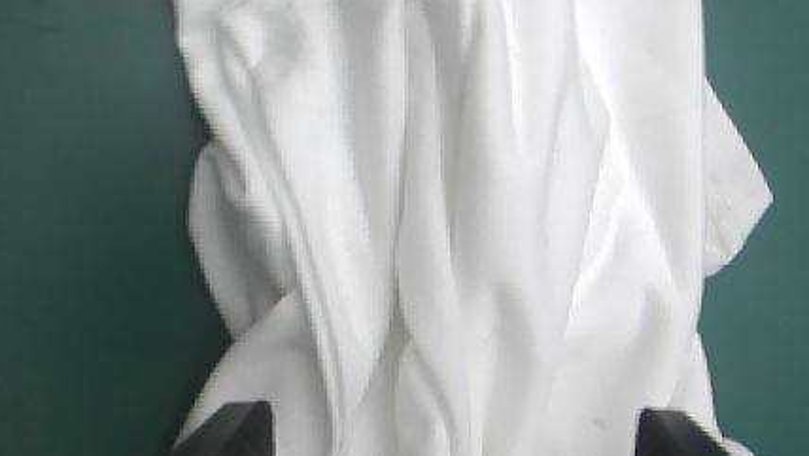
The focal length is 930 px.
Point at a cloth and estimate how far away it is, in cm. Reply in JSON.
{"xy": [477, 176], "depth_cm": 23.7}
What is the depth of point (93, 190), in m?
0.255
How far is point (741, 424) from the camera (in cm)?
32.3
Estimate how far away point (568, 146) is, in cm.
26.2
